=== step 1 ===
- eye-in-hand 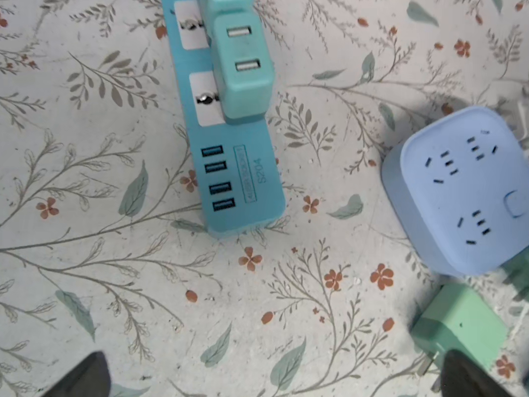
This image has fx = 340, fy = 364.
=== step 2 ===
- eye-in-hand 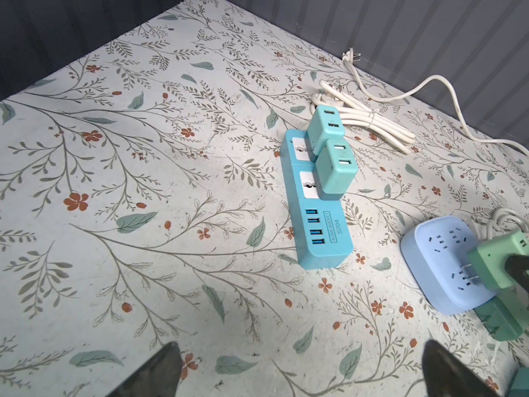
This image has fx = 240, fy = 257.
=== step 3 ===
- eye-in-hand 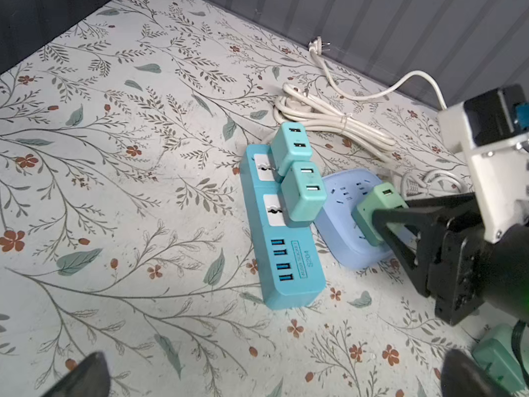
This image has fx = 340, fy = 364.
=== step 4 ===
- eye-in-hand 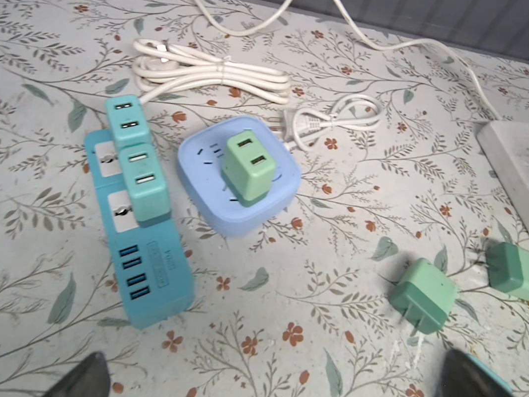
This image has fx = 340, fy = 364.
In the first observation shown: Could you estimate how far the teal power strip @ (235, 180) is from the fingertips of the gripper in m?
Estimated at 0.119 meters.
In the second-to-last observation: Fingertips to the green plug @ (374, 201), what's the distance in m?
I'd put it at 0.247 meters.
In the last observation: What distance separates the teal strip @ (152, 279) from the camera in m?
About 0.241 meters.
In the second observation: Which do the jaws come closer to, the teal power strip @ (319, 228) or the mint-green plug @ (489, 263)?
It's the teal power strip.
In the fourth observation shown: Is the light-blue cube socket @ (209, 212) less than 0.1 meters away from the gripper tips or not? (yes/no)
No.
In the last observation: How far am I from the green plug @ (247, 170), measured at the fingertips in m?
Approximately 0.169 meters.
